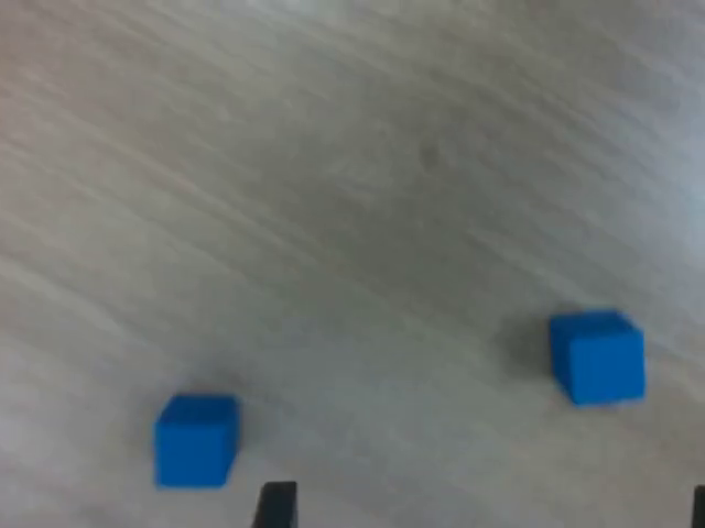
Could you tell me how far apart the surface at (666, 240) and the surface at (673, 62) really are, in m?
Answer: 0.064 meters
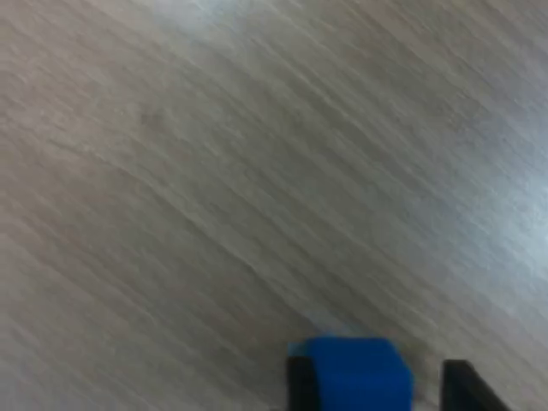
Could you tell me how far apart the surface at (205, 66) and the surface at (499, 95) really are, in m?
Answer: 0.089 meters
